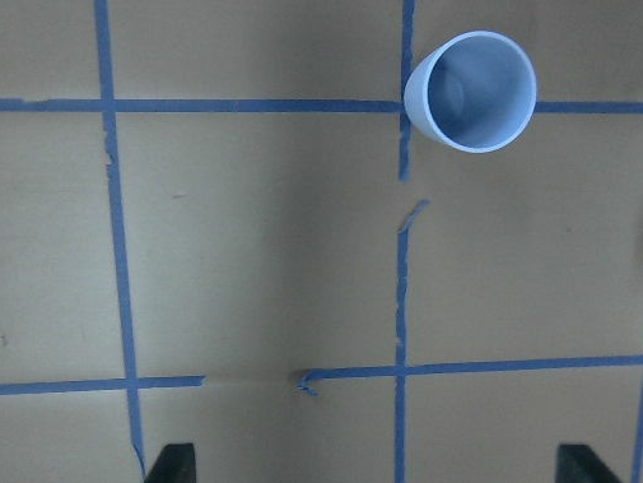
| sensor-to-point x=0, y=287 distance | 48.9 cm |
| point x=117, y=93 camera range | 46.6 cm |
| camera range to point x=172, y=288 | 50.3 cm |
| d(point x=492, y=470, point x=183, y=331) | 32.4 cm |
| point x=262, y=441 z-depth | 54.0 cm |
